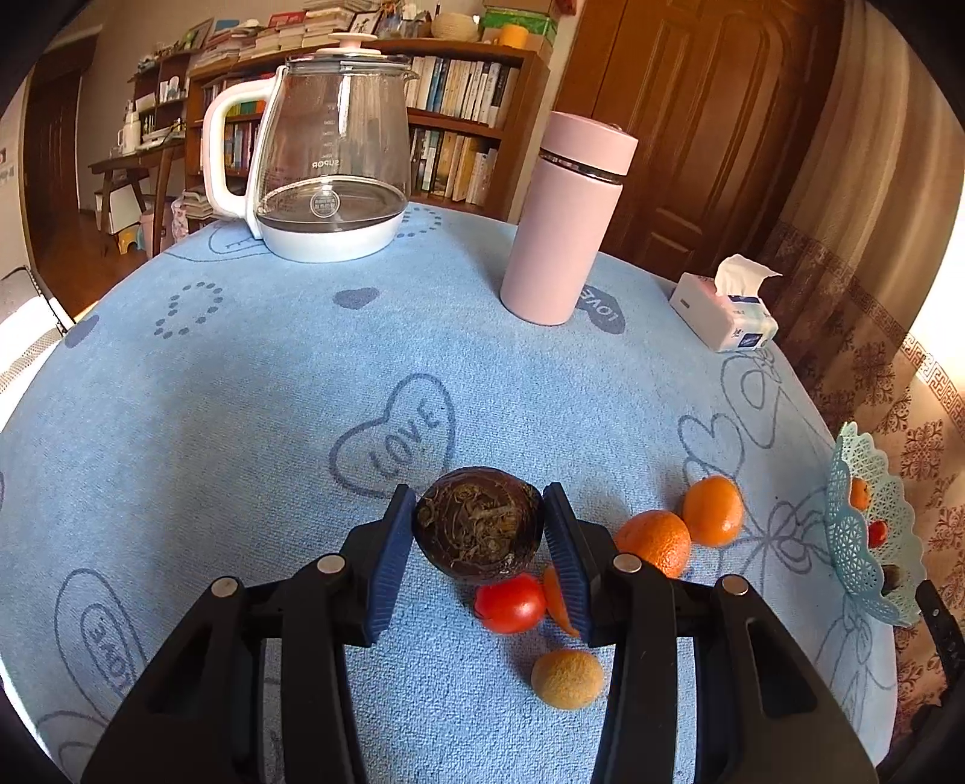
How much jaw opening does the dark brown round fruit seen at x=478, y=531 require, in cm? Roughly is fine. 4
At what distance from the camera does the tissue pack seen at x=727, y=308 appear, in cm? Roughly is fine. 32
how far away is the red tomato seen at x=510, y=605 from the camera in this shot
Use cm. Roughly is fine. 12
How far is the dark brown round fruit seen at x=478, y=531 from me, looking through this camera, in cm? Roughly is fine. 10
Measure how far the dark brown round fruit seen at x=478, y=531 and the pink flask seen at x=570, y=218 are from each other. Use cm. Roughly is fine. 21
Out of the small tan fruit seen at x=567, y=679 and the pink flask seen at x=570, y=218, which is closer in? small tan fruit
